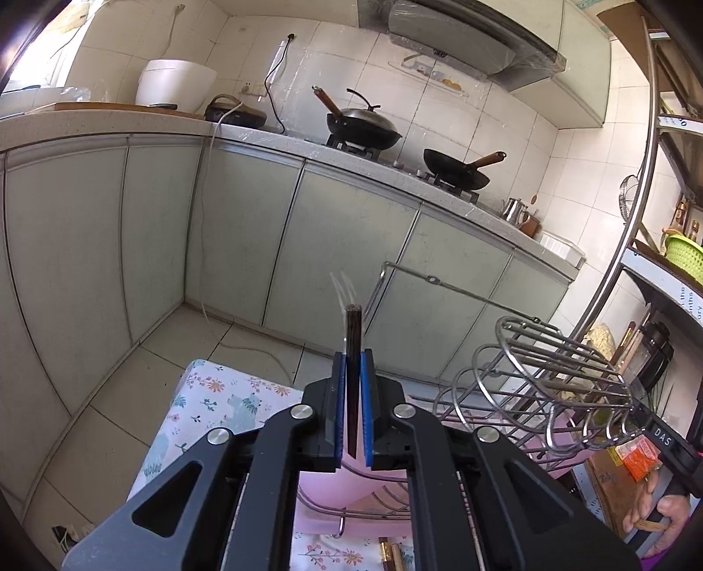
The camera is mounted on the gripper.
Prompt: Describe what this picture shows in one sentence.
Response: A gripper holds a thin dark stick above a wire rack and a floral cloth in a tiled kitchen, with pans on a stove along the counter behind.

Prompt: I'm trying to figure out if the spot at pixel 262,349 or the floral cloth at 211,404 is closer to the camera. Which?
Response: The floral cloth at 211,404

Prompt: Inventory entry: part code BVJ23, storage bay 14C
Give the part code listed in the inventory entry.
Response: BVJ23

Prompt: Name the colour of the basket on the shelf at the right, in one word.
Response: Green

